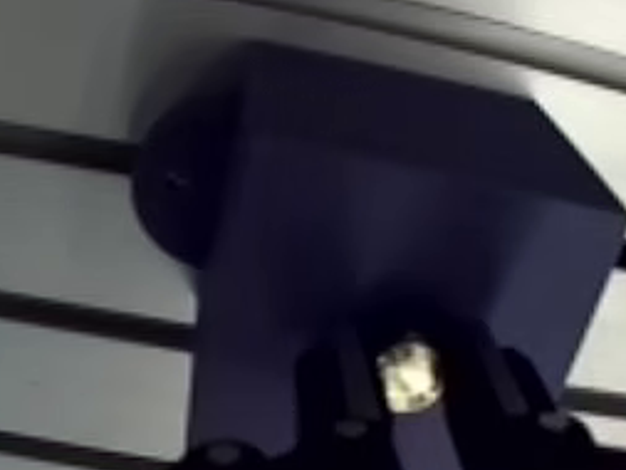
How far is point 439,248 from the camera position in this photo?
0.178 meters

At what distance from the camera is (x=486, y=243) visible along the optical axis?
178 millimetres

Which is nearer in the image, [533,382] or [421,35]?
[533,382]

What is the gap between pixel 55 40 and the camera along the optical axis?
22.4cm

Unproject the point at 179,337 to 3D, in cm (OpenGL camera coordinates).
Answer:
(-3.8, -2.9, -26.8)

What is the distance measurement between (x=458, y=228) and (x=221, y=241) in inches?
1.76

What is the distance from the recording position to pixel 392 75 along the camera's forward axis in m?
0.224

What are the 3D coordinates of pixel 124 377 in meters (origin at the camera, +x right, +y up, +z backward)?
(-0.054, -0.041, -0.269)

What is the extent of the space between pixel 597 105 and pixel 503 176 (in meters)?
0.076

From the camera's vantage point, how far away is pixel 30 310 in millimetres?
261

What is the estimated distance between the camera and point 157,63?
0.229 m

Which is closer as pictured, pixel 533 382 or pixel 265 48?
pixel 533 382

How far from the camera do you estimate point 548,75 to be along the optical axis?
23.6 cm

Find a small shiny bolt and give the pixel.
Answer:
[404,374]

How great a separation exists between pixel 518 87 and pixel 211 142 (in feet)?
0.260

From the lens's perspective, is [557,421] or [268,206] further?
[268,206]

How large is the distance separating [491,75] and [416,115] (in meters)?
0.045

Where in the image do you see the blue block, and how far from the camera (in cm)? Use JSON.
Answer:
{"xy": [402, 216], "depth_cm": 17.5}

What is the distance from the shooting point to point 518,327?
18.6 centimetres
